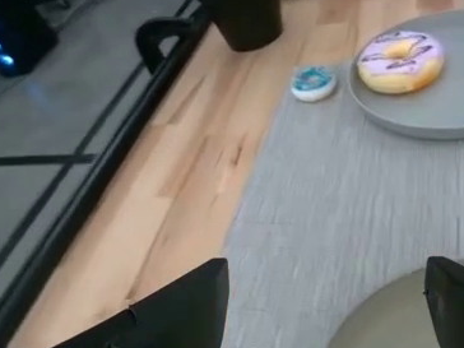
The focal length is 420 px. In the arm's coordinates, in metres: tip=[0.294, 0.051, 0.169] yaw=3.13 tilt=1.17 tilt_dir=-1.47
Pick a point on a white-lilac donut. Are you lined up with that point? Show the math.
White-lilac donut: pixel (400, 60)
Spot straight below the gripper: below the picture
Error right in the picture ≈ 0.069 m
Error up in the picture ≈ 0.322 m
Picture right, in the arm's axes = (cos(yaw), sin(yaw)) = (cos(3.13), sin(3.13)) = (-1.000, 0.012)
Picture up, in the arm's axes = (-sin(yaw), cos(yaw)) = (-0.012, -1.000)
Move = error right · picture right + error up · picture up = 0.069 · (-1.000, 0.012) + 0.322 · (-0.012, -1.000) = (-0.073, -0.321) m
New position = tip + move = (0.294, 0.051) + (-0.073, -0.321) = (0.221, -0.270) m
Length of the move = √((-0.073)² + (-0.321)²) = 0.329 m
Lined up (within 0.02 m)? 0.329 ≥ 0.02, so no
